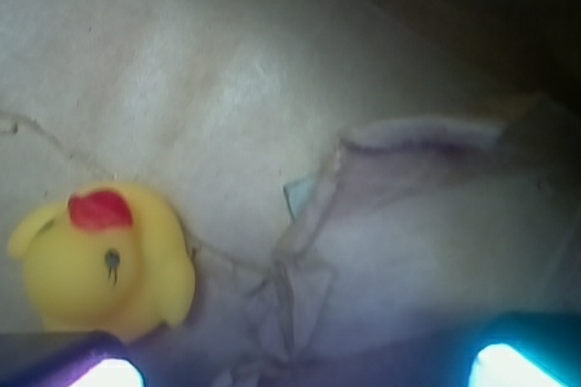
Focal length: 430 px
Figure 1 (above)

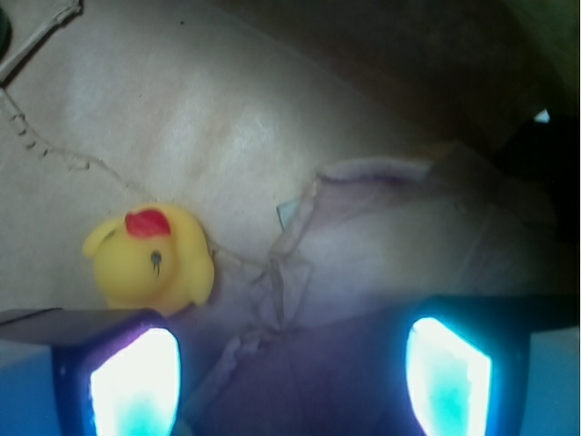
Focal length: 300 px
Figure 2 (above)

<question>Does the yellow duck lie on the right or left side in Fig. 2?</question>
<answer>left</answer>
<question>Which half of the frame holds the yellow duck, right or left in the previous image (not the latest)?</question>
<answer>left</answer>
